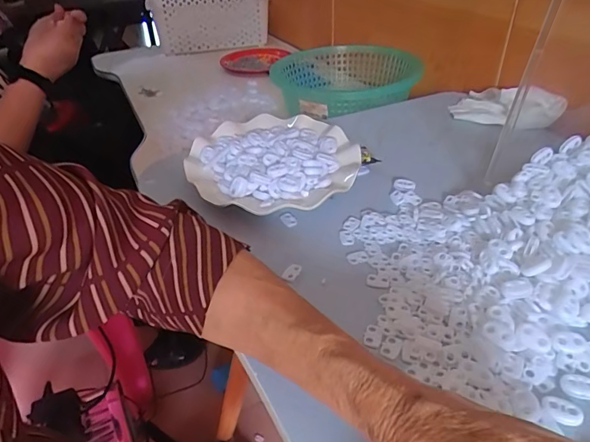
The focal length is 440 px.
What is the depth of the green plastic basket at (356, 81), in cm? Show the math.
Opposite edges: (281, 91), (423, 63)
Physical size ~ 25.4 cm
Size in pixels = sqrt((423 - 281)**2 + (91 - 63)**2) = 145 px
Depth = focal length * physical size / size in pixels = 440 * 25.4 / 145 = 77.1 cm
